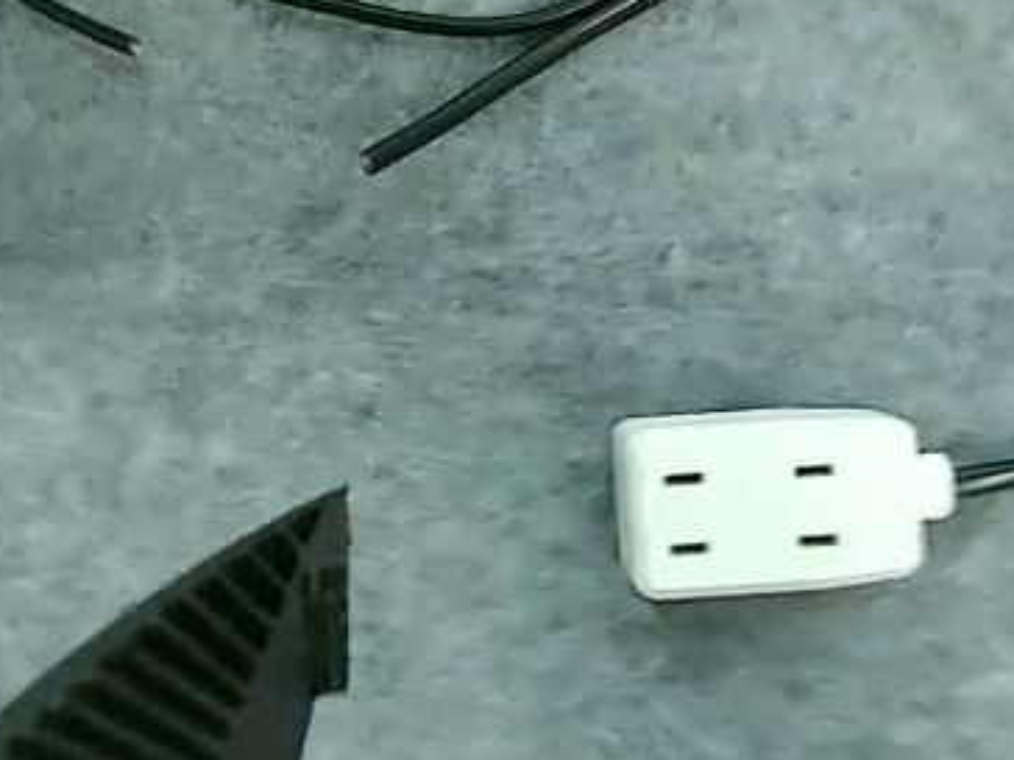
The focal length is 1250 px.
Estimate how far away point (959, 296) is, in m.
0.227
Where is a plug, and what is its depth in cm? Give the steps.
Position in the image: (742, 499)
Edges: (616, 511), (953, 490)
Span in pixels = √((953 - 616)² + (511 - 490)²) = 338 px
True span ≈ 5.8 cm
Depth = focal length × true span / span in pixels = 1250 × 5.8 / 338 = 21.4 cm
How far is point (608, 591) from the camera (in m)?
0.231
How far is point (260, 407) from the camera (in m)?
0.238
